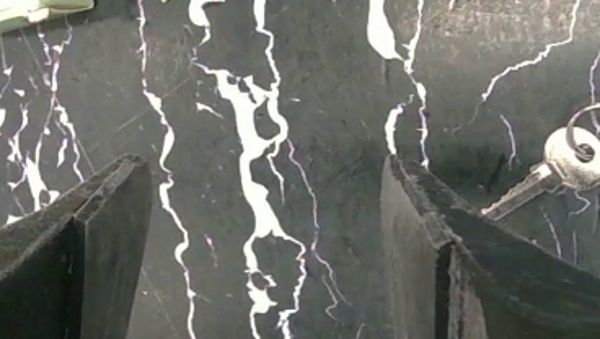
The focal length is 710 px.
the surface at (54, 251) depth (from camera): 9.4 cm
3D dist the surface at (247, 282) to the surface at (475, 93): 10.8 cm
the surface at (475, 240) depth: 9.7 cm
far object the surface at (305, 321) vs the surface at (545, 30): The surface at (305, 321)
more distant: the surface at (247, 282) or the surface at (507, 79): The surface at (247, 282)
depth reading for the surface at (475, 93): 22.7 cm
